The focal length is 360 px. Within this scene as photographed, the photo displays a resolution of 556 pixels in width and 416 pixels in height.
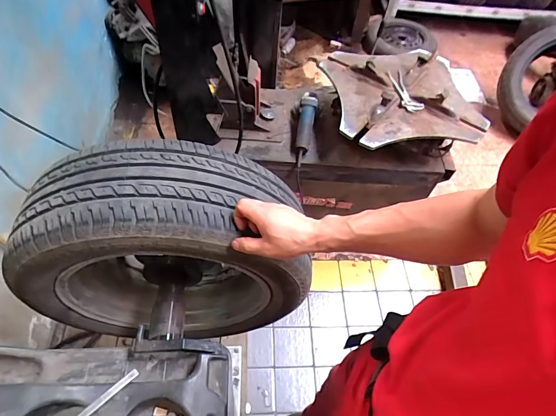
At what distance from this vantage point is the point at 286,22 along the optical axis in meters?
2.437

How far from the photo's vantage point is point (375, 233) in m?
0.507

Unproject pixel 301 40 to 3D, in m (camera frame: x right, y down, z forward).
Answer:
(0.169, -1.197, 2.569)

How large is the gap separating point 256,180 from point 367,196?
78.5 centimetres

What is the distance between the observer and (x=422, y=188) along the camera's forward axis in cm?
137.4

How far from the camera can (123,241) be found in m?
0.550

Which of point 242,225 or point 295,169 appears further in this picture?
point 295,169

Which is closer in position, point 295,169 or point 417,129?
point 417,129

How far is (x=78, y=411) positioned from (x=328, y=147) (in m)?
1.130

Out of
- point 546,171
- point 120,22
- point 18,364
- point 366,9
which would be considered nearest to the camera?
point 546,171

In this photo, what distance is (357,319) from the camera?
153.8 cm

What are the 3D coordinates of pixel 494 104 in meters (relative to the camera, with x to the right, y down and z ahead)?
(1.328, -0.639, 2.211)

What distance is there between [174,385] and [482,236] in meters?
0.473

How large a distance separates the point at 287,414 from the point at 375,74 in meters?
1.261

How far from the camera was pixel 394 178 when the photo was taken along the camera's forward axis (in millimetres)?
1346

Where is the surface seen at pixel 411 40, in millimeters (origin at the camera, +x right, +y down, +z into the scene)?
(918, -1157, 2482)

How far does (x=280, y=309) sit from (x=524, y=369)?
67.3cm

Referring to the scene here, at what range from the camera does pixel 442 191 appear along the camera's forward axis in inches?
81.57

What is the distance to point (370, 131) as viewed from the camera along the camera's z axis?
3.854 feet

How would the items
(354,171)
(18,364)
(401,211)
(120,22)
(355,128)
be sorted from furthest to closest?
(120,22) > (354,171) > (355,128) > (18,364) > (401,211)

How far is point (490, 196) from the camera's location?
0.449 m

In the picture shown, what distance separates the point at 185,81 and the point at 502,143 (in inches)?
76.08

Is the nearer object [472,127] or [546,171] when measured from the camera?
[546,171]
